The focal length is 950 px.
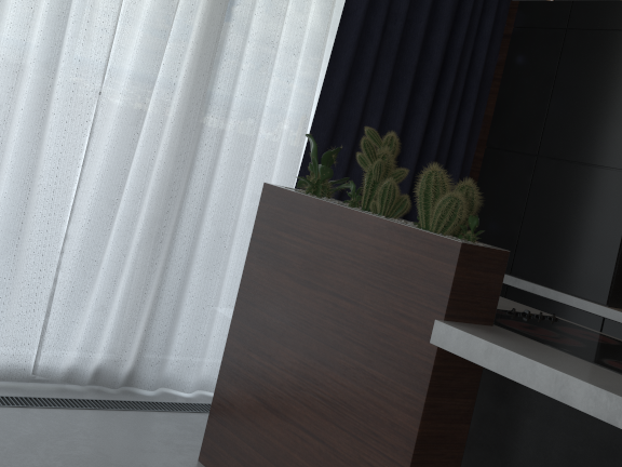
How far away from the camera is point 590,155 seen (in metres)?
4.04

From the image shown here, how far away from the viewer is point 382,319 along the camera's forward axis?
2.63 meters

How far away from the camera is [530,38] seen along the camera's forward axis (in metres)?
4.43

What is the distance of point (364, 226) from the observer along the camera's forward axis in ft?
9.07

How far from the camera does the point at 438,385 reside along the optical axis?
8.08 feet

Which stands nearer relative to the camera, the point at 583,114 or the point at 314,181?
the point at 314,181

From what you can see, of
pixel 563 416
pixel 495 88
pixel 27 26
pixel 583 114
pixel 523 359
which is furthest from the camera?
pixel 495 88

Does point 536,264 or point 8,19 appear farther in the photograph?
point 536,264

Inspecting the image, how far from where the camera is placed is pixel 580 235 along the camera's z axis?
158 inches

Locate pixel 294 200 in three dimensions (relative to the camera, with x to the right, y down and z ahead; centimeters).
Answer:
(-5, -11, 310)

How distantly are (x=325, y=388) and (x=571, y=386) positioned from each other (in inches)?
37.0

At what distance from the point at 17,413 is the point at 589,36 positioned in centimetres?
277

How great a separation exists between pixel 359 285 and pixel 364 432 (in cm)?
40

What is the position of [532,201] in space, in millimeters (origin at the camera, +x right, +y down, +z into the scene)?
(1009, -142, 4278)

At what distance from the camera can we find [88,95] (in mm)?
3640

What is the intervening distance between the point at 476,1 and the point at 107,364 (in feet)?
7.69

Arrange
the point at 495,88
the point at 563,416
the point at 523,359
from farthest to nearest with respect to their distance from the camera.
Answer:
the point at 495,88 → the point at 563,416 → the point at 523,359

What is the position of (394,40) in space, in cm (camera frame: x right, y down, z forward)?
(38, -87, 424)

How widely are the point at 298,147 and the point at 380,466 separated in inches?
73.3

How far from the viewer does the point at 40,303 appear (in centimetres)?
371

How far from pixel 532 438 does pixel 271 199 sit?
1249 millimetres

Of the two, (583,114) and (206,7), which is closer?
(206,7)

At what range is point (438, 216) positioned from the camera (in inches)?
99.3
